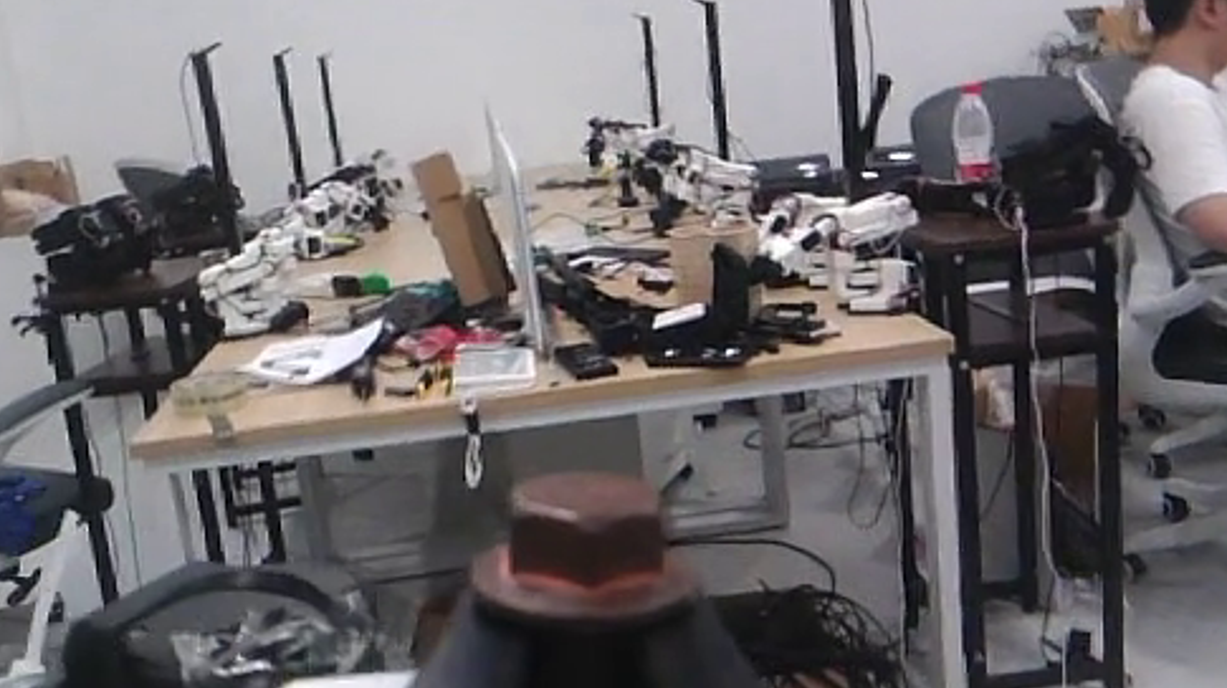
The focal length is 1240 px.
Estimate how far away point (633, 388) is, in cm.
176.6
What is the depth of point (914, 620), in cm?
239.7
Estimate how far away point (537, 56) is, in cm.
441.5
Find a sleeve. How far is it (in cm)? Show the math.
Location: (1175, 125)
Edge pixels: (1164, 93), (1198, 199)
Apparent span = √((1198 − 1164)² + (199 − 93)²) = 111 px
Real span ≈ 20.2 cm
Depth = focal length × real span ÷ apparent span = 1240 × 20.2 ÷ 111 = 225.7 cm
